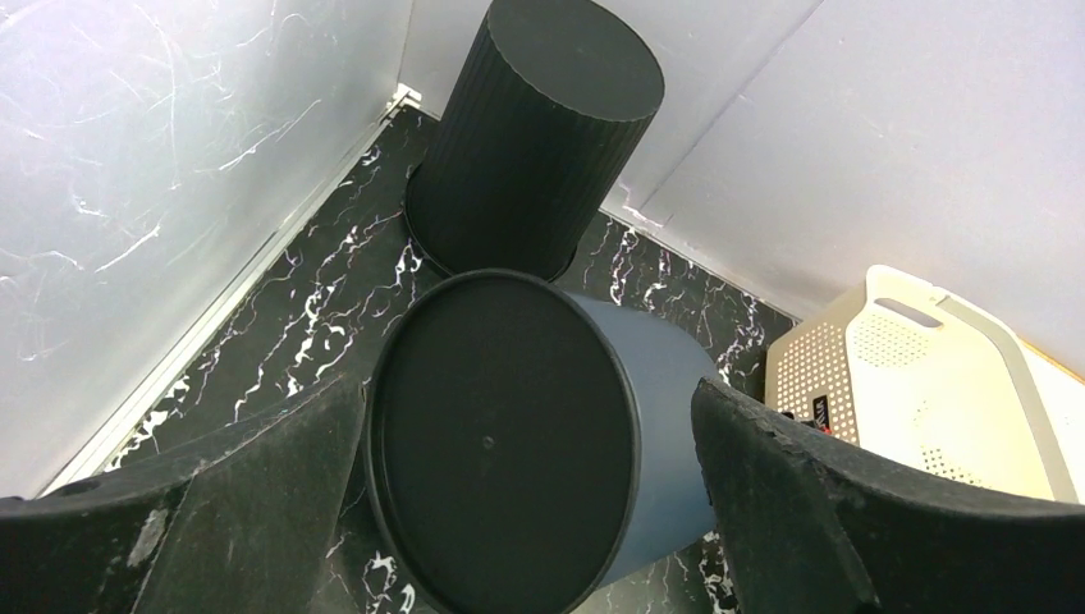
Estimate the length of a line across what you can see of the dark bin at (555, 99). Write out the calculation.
True size ≈ 18.3 cm
Edge pixels: (448, 104), (614, 181)
Apparent size = √((614 − 448)² + (181 − 104)²) = 183 px
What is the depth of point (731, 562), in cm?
11.8
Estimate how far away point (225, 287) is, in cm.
56.2
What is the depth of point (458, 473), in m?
0.39
